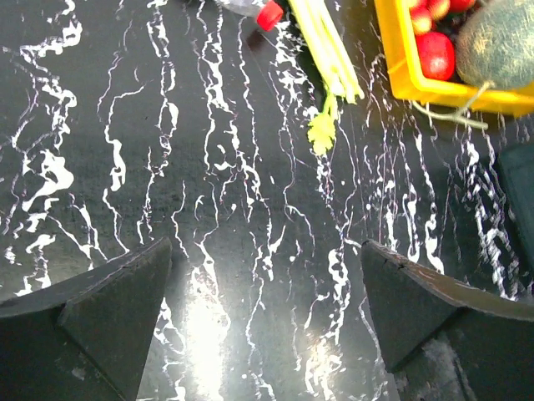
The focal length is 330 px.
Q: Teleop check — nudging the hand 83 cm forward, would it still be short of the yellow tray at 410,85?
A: no
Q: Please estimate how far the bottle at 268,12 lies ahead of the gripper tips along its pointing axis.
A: I'd say 34.7 cm.
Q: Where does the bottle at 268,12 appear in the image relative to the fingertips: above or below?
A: In the image, the bottle at 268,12 is above the fingertips.
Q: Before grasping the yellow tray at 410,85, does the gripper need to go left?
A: no
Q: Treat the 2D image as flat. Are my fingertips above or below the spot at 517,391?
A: The fingertips appear above the spot at 517,391 in the 2D image.
